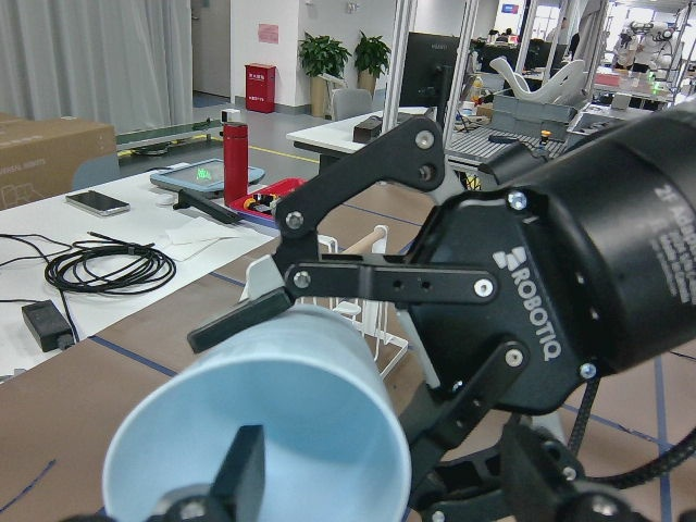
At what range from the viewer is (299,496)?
0.176 metres

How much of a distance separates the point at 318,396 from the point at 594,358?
9.9cm

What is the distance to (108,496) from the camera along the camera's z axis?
136 millimetres

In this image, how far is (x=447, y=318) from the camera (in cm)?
16.6

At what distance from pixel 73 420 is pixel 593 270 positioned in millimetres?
583

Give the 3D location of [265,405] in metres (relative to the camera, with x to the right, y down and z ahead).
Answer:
(-0.032, 0.054, 0.193)

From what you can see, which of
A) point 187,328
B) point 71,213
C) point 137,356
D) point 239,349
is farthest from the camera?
point 71,213

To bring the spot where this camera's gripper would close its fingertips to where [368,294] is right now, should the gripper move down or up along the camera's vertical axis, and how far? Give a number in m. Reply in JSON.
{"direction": "up", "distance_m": 0.048}

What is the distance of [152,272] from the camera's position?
100.3 centimetres

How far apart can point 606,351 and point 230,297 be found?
71.4 cm

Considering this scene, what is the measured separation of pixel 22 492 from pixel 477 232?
51.6 centimetres

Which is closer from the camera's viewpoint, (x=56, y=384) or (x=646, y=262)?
(x=646, y=262)

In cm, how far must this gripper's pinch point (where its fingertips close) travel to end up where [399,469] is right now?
1.5

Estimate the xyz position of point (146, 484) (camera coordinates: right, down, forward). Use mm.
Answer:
(-61, 66, 150)

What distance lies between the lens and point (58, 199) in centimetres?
129.2

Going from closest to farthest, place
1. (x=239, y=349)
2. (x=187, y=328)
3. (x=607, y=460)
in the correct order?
(x=239, y=349), (x=607, y=460), (x=187, y=328)

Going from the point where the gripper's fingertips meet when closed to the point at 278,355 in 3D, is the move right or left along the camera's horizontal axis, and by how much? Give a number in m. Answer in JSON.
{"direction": "left", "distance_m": 0.030}

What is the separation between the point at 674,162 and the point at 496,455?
0.116 meters

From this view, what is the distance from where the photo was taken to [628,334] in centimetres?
14.7

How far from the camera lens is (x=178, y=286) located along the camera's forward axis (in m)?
0.979

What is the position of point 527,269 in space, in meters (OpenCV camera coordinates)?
(0.057, 0.002, 0.164)

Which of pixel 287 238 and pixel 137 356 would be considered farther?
pixel 137 356

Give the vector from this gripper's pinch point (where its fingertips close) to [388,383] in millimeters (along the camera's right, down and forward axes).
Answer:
(38, 102, 509)

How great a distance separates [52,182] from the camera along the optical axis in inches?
108.35

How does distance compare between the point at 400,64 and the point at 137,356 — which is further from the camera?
the point at 400,64

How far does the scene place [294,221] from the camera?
16.1cm

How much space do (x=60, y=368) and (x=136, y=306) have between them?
0.280m
